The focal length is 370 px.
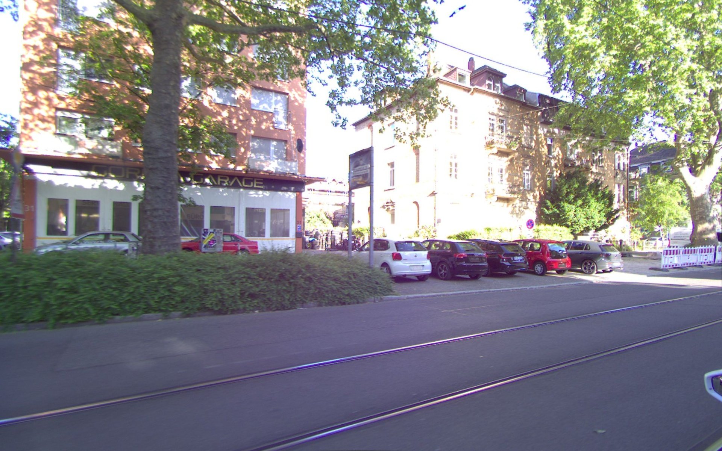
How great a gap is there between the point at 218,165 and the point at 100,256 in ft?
41.0

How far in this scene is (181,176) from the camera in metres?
19.7

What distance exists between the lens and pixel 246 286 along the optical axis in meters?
8.00

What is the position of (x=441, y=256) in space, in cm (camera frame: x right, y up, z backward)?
(281, -100, -1342)

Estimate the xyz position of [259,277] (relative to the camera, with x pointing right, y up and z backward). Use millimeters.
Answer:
(-2322, -1050, -8273)

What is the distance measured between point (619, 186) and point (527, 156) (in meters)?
17.3

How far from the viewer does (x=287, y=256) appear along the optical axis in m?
8.92

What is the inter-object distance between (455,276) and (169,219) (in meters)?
9.43

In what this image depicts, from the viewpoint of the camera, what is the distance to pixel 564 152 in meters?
37.7

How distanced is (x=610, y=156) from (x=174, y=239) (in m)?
47.4

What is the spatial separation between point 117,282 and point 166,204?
2289 millimetres

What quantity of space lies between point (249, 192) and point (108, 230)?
24.0ft

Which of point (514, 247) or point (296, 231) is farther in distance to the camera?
point (296, 231)

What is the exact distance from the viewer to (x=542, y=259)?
1548cm

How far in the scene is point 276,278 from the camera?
8.39 m

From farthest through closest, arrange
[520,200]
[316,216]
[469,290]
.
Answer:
[316,216] > [520,200] > [469,290]

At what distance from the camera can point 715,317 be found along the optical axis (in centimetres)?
686

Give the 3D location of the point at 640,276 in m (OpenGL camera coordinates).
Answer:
(10.80, -1.80, -14.47)

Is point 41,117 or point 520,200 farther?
point 520,200

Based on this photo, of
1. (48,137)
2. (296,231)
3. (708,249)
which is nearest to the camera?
(48,137)

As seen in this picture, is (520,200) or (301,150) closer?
(301,150)

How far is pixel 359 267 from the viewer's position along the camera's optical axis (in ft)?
32.5

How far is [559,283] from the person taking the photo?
1219cm
